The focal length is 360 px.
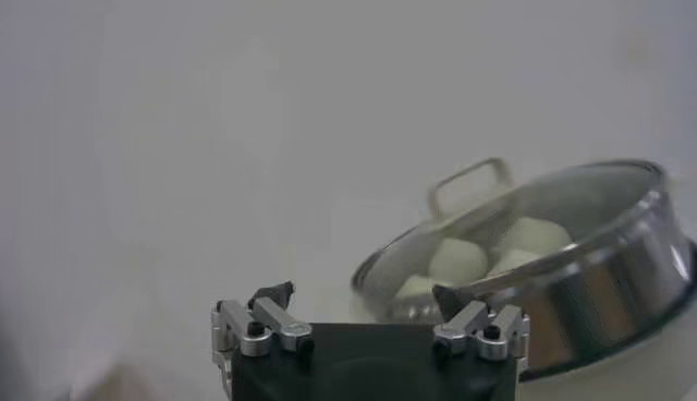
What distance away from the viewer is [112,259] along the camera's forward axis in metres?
0.63

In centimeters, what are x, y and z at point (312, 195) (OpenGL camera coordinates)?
(-7.0, 1.2, -65.1)

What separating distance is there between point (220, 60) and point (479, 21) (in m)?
0.48

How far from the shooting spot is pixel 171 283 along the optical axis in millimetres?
641

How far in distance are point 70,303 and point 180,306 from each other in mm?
192

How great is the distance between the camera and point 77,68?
0.61 meters

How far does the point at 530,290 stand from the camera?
24.4 centimetres

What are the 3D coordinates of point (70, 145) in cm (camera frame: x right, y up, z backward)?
(-49.1, 9.9, -62.1)

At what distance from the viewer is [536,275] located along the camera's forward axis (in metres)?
0.24

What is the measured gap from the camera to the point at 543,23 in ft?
2.17

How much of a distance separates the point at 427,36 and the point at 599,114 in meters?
0.36

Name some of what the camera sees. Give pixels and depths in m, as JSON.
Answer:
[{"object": "covered steamer", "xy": [589, 294], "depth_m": 0.241}]

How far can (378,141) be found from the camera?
2.148ft

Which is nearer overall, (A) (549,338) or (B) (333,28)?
(A) (549,338)

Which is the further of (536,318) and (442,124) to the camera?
(442,124)

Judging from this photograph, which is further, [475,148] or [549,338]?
[475,148]

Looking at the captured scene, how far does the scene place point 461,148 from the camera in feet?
2.18

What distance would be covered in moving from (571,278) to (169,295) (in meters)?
0.63
